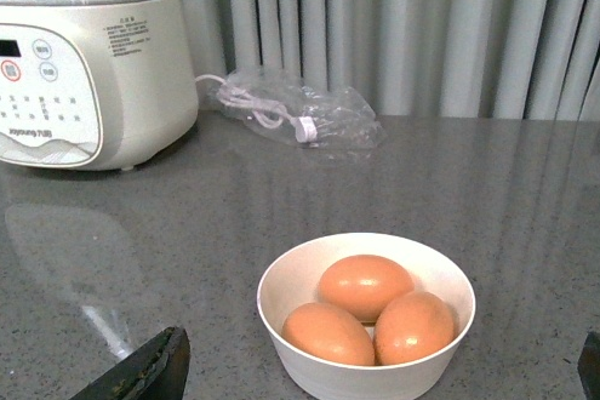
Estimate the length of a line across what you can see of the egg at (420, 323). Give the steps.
Actual span ≈ 4.4 cm
Opposite edges: (375, 335), (453, 316)
Span in the image = √((453 − 375)² + (335 − 316)²) = 80 px
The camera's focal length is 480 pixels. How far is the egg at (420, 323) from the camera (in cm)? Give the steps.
Distance = focal length × actual span / span in the image = 480 × 4.4 / 80 = 26.4 cm
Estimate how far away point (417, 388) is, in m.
0.244
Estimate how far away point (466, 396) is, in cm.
25.8
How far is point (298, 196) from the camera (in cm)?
47.5
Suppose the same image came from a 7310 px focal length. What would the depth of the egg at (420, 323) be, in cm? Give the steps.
Distance = focal length × actual span / span in the image = 7310 × 4.4 / 80 = 402.1 cm
